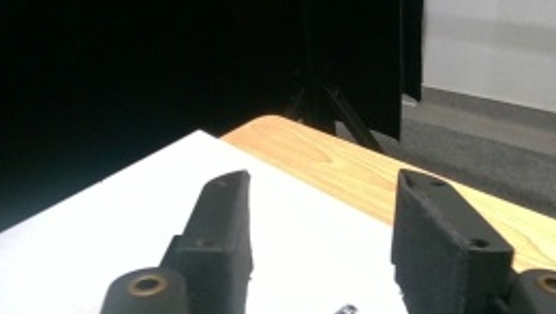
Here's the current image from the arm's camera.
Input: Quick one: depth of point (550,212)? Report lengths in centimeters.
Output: 120.9 cm
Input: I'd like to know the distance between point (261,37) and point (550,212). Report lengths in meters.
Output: 0.892 m
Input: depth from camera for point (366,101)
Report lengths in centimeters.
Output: 137.5 cm
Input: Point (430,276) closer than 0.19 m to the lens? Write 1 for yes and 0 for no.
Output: 1
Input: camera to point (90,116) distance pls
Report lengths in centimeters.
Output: 96.3 cm
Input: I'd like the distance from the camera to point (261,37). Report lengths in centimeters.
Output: 124.7 cm
